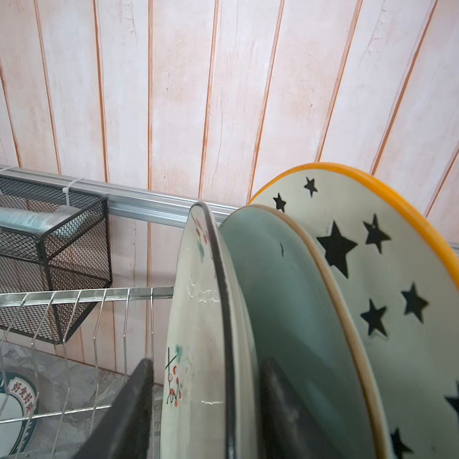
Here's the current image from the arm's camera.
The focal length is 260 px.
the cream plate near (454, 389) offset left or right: 7.2 cm to the right
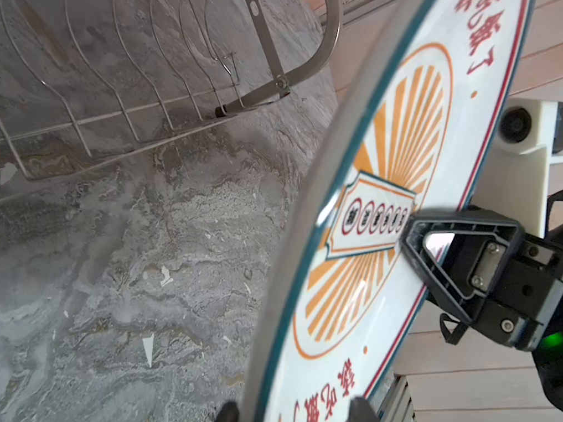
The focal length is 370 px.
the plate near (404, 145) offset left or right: 3.5 cm to the right
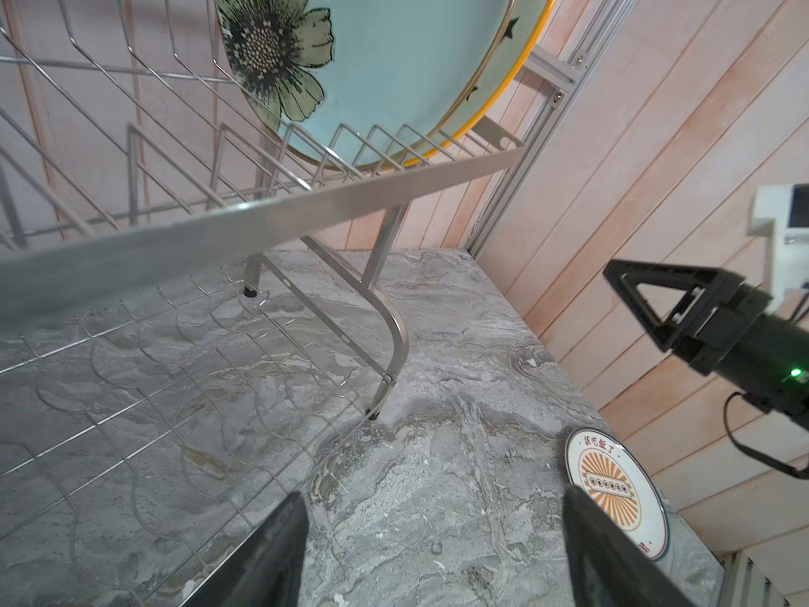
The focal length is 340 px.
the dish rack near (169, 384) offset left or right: 26.8 cm to the left
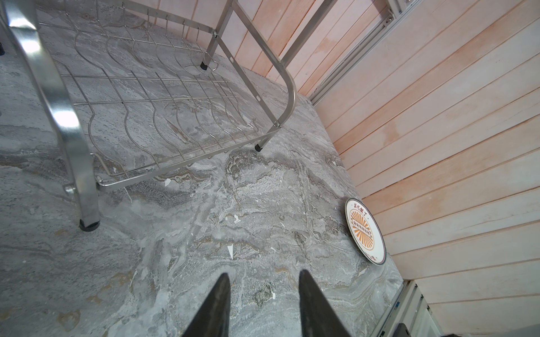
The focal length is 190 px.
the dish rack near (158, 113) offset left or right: 17.7 cm to the left
